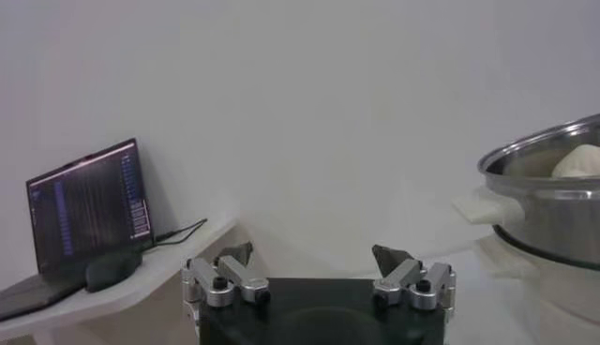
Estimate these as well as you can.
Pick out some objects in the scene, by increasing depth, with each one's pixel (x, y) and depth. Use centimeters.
silver steamer pot: [539, 214]; 26.2 cm
black computer mouse: [106, 271]; 46.5 cm
black laptop: [85, 209]; 73.8 cm

